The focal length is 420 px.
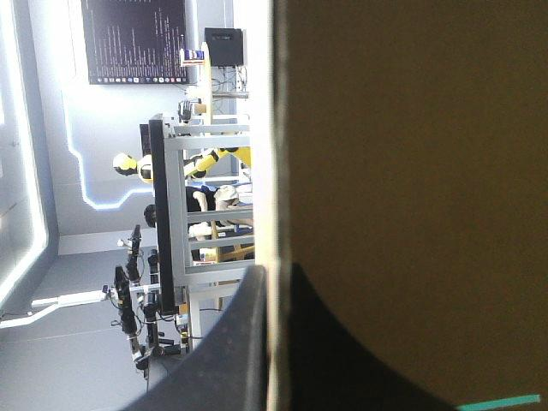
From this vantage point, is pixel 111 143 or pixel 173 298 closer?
pixel 173 298

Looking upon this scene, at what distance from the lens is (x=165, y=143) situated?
5.522ft

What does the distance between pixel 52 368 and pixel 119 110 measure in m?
2.88

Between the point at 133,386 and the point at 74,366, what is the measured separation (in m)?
0.55

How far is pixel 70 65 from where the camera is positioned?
15.942 feet

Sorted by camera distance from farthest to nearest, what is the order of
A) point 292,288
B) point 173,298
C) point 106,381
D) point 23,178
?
point 23,178 → point 106,381 → point 173,298 → point 292,288

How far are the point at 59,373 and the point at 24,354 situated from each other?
0.42m

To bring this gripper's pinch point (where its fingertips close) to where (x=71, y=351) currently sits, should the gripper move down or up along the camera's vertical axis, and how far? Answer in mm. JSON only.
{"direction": "down", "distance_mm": 1351}

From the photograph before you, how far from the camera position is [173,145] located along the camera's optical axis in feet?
5.54

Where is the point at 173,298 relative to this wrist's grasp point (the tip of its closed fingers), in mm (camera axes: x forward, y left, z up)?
(1694, 417, -456)

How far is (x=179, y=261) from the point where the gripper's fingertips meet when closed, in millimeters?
1770

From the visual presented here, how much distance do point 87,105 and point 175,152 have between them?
12.366ft

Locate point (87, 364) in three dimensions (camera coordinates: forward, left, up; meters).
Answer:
(3.411, 1.457, -1.438)

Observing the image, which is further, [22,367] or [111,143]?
[111,143]

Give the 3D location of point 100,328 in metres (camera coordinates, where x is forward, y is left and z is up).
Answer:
(3.788, 1.507, -1.280)

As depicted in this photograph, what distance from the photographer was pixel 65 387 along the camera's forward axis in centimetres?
319.6

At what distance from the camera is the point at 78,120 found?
196.21 inches

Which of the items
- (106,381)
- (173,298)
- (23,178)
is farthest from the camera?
(23,178)

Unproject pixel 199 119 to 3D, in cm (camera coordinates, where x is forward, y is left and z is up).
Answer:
(404.8, 68.4, 62.1)

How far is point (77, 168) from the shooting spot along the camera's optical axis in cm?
508.0

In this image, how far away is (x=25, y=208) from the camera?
4.61 metres

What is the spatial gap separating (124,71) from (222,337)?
535.6 centimetres

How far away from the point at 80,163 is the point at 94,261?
1.18 metres

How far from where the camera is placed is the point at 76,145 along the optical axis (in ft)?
16.52

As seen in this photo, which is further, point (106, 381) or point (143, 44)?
point (143, 44)

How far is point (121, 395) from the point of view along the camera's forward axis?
315.0 cm

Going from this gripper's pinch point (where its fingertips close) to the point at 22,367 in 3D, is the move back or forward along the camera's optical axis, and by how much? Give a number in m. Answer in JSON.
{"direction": "forward", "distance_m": 3.229}
